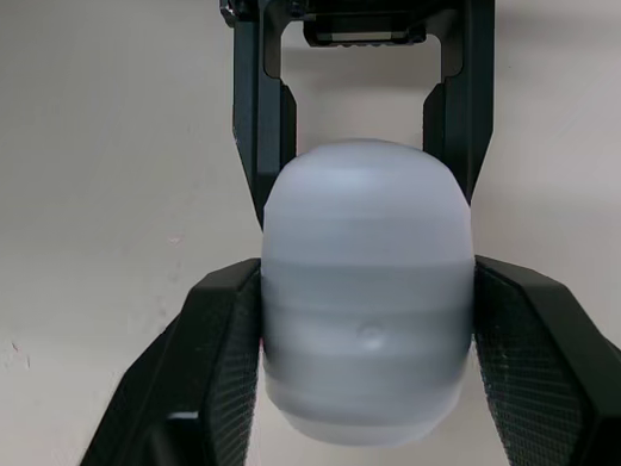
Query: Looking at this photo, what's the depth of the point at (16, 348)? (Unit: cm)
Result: about 18.3 centimeters
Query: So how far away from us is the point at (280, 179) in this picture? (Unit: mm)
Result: about 100 millimeters
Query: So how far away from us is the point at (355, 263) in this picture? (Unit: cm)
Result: about 7.8 centimeters
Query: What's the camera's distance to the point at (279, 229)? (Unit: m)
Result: about 0.089 meters
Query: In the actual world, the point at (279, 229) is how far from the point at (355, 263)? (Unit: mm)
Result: about 18 millimeters
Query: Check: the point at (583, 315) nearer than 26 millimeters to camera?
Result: no
